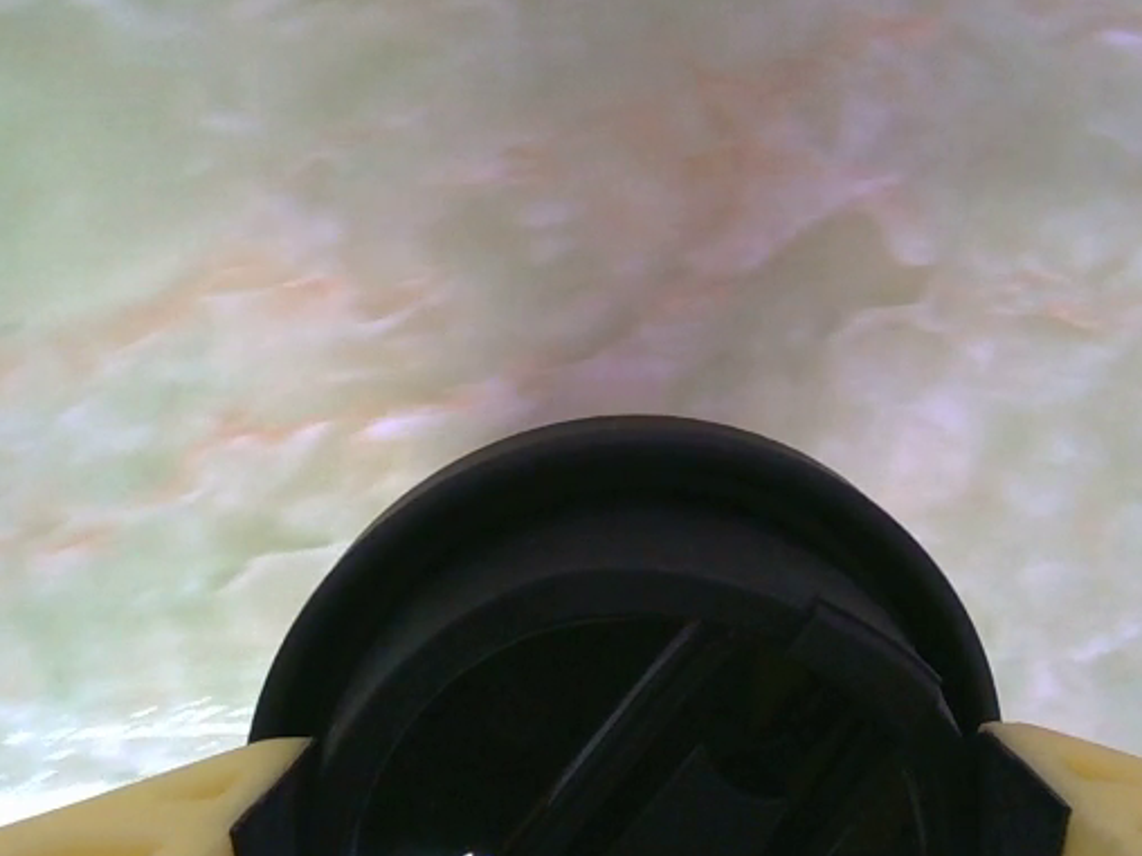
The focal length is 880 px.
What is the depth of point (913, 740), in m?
0.09
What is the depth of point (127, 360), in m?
0.19
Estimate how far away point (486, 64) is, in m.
0.20
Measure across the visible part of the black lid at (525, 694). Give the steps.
Actual size ≈ 8.4 cm
Opposite edges: (264, 694), (992, 694)
Size in the image = 992 − 264 = 728 px
